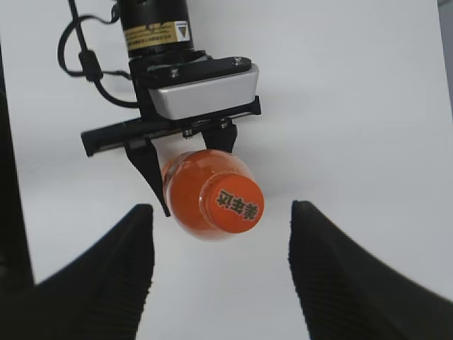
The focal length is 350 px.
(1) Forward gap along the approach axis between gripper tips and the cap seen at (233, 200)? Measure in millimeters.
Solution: 49
